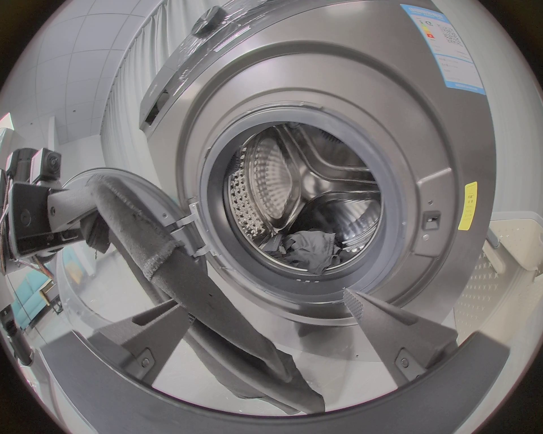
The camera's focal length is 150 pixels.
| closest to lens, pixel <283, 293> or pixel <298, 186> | pixel <283, 293> |
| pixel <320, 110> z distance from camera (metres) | 0.124 |
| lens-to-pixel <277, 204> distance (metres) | 0.548 |
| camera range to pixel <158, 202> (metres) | 0.240 |
